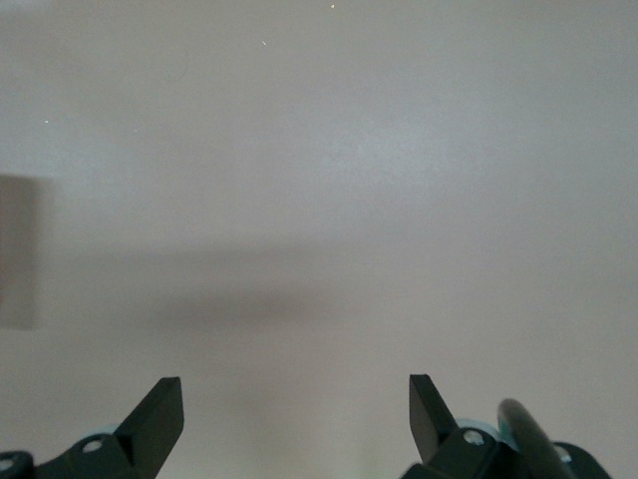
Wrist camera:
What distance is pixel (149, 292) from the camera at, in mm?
About 644mm.

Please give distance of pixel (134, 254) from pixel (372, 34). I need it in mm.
About 517mm.

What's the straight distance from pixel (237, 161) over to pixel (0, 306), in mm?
About 480mm.

